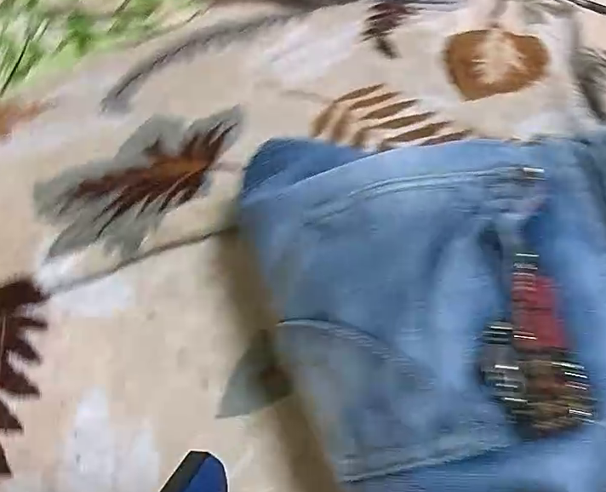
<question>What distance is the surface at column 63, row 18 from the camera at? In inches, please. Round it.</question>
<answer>17 in</answer>
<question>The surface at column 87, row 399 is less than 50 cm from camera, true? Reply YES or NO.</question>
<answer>YES</answer>
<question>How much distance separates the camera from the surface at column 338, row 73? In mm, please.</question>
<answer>411 mm</answer>
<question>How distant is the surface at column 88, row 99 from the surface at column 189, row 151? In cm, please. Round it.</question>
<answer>13 cm</answer>
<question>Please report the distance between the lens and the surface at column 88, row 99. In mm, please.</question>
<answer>391 mm</answer>
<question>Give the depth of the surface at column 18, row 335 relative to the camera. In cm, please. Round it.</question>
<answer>23 cm</answer>
